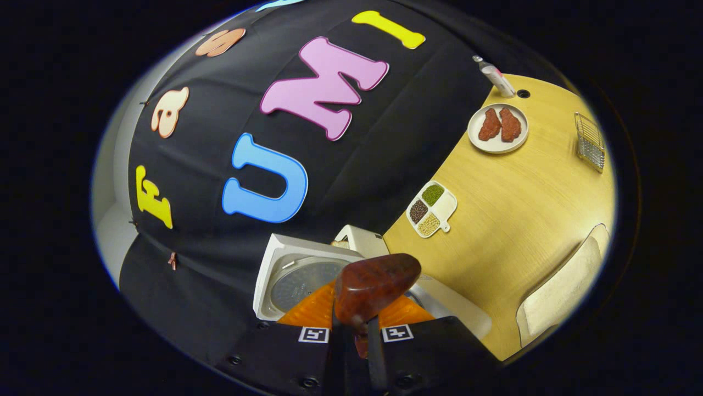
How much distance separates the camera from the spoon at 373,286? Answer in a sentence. Its depth is about 7.0 cm.
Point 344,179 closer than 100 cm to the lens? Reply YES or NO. YES
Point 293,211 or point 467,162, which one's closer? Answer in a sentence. Pretty sure it's point 467,162.
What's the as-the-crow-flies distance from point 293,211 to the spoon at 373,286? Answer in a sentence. They're about 56.3 cm apart.
